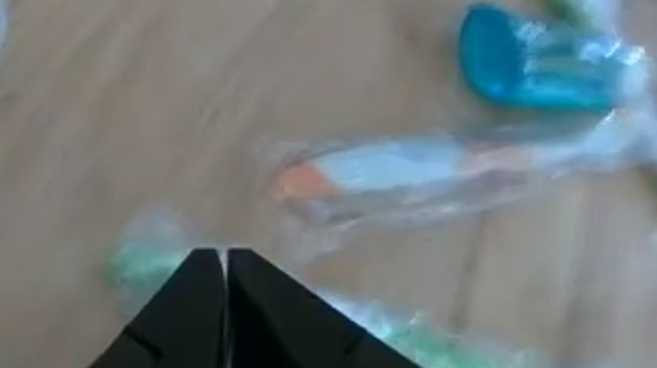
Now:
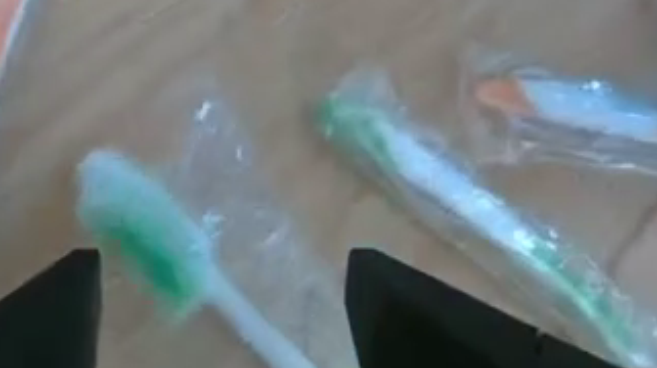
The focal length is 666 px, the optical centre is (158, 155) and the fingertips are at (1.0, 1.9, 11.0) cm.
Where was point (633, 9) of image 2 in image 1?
[401, 46]
